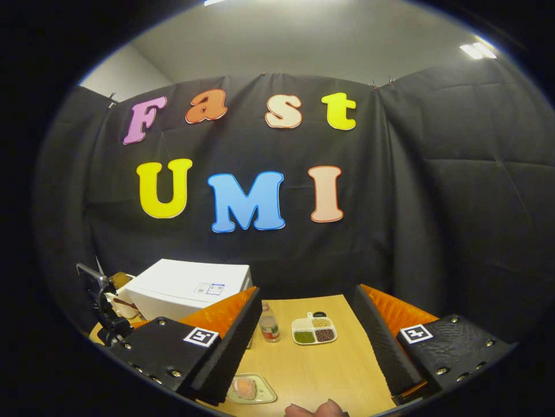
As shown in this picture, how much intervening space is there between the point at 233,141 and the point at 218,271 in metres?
0.585

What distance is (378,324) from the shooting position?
7.5 cm

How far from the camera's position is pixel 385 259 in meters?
0.750

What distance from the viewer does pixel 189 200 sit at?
0.744 m

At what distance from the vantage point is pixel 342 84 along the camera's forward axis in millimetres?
777

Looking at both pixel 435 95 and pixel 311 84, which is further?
pixel 311 84

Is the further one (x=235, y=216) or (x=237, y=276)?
(x=235, y=216)

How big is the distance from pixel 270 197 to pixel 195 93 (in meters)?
0.750

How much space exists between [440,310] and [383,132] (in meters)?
1.033

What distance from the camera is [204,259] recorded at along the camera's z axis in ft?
2.508

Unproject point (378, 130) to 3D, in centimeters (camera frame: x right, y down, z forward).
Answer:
(51.9, -48.2, 79.2)

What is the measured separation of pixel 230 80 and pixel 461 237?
1.308 m

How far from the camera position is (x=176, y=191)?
0.732m

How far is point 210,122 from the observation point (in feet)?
2.383

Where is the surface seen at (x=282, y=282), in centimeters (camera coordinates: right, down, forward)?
(1.6, 38.1, 78.0)

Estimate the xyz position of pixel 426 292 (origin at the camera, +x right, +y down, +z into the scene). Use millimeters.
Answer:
(608, 408, 509)

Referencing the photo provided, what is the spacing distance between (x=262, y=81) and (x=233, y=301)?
1019 mm

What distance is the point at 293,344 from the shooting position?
0.457 m

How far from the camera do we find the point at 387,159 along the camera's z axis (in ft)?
2.587

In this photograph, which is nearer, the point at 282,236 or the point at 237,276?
the point at 237,276
